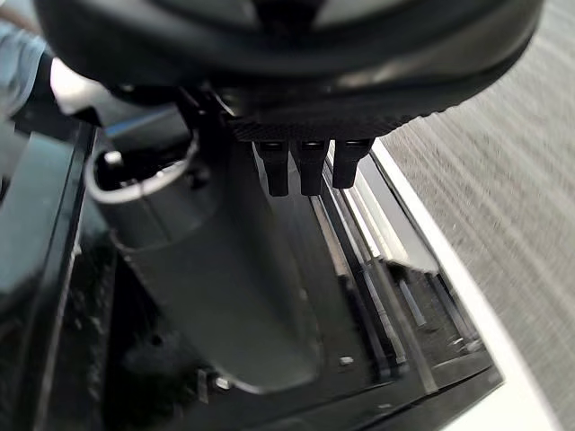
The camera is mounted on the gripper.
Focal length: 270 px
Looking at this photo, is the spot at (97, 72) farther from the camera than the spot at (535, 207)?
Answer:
no
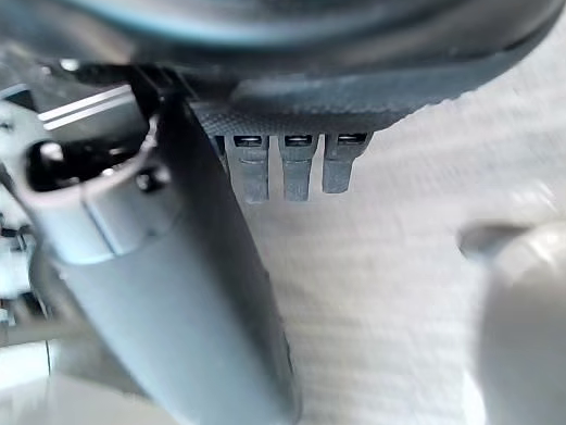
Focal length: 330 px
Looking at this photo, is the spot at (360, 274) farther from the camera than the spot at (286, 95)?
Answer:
yes
